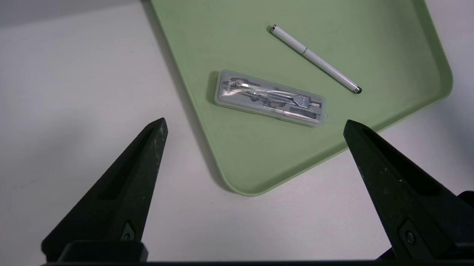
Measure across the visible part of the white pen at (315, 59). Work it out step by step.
Actual span ~ 13.8 cm
Edge pixels: (271, 27), (360, 92)
Span in the image = sqrt((360 - 271)**2 + (92 - 27)**2) = 110 px
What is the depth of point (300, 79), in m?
0.280
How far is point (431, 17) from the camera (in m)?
0.371
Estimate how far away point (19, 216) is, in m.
0.187
